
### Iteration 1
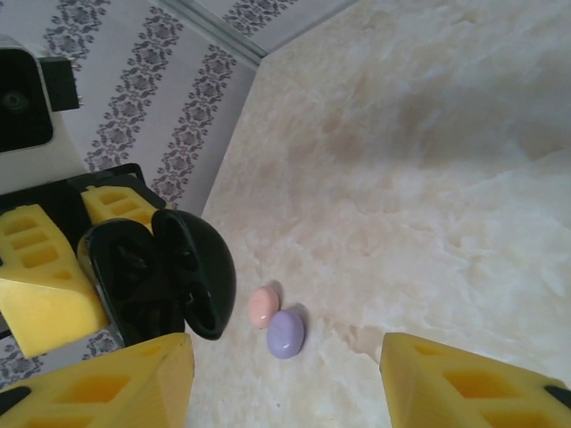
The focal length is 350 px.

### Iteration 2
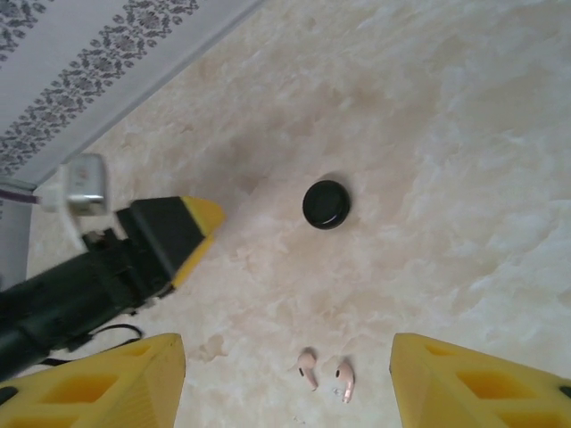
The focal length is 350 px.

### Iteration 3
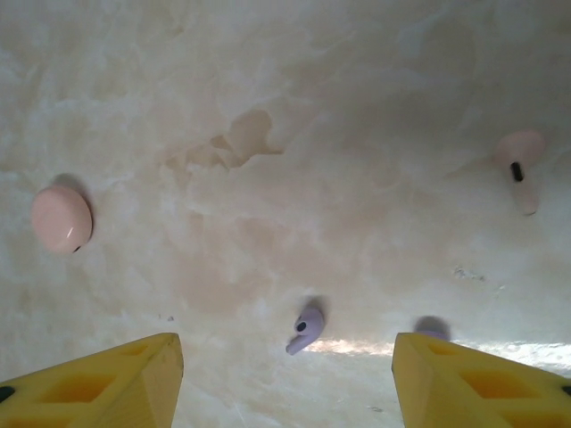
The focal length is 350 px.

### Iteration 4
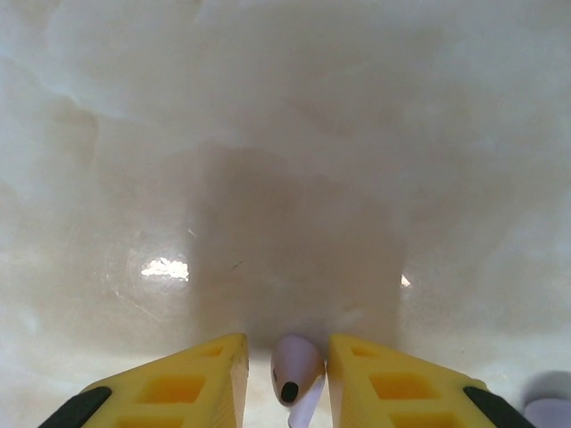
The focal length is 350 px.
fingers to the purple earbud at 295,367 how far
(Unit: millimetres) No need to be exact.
~6 mm.
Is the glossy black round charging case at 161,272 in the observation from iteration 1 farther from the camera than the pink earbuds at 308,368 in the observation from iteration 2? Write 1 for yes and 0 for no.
0
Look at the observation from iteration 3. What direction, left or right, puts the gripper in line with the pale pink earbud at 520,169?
Right.
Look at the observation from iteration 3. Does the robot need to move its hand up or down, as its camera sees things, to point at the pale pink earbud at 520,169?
Up.
